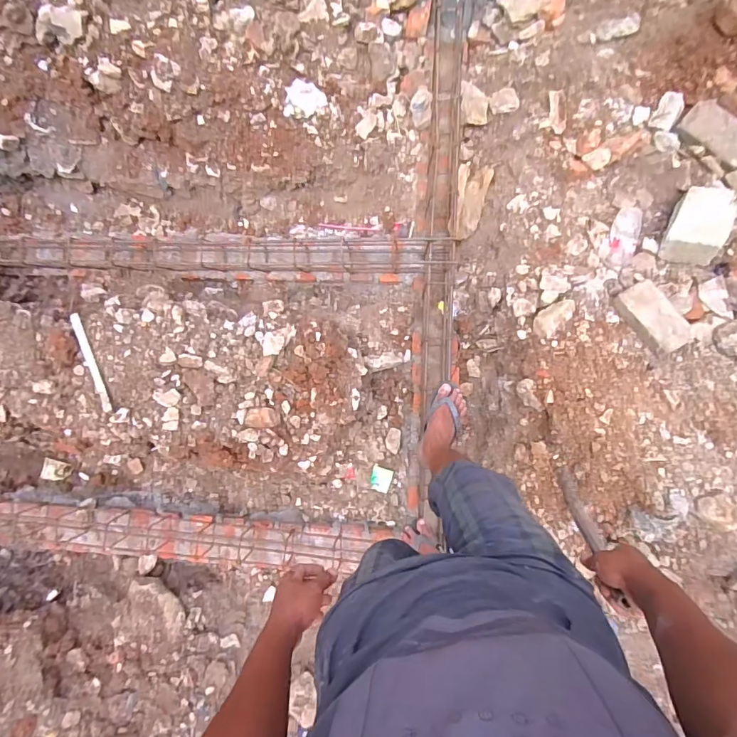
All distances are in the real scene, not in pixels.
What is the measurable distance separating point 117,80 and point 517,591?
1614 millimetres

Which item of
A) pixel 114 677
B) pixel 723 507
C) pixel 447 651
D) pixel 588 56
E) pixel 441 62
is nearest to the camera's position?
pixel 447 651

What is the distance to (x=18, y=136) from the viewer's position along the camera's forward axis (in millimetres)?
1446

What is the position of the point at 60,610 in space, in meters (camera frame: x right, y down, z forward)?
(-0.913, 0.715, 1.366)

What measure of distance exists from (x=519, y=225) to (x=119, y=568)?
166.9 cm

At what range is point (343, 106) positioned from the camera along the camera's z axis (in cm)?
149.7

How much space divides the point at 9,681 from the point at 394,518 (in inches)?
44.33

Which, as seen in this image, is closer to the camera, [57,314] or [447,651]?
[447,651]

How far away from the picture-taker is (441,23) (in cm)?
154.0

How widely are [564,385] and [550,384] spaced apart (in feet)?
0.113

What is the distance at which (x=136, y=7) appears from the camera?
127.5 cm

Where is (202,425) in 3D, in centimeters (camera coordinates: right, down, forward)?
(-45.8, 15.6, 127.2)

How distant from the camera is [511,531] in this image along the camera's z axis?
667 millimetres

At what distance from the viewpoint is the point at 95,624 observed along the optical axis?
1.388 meters

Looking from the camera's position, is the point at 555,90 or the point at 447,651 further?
the point at 555,90

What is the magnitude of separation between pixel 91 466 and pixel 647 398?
175.6 centimetres

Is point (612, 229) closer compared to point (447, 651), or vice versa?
point (447, 651)

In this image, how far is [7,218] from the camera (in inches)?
65.35

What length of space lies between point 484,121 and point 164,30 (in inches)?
39.39

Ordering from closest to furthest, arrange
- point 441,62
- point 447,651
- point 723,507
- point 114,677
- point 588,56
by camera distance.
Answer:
point 447,651 → point 723,507 → point 114,677 → point 588,56 → point 441,62

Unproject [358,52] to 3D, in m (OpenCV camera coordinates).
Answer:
(-0.034, -1.039, 1.515)

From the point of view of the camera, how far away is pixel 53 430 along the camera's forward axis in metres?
1.325

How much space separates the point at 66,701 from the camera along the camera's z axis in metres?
1.221
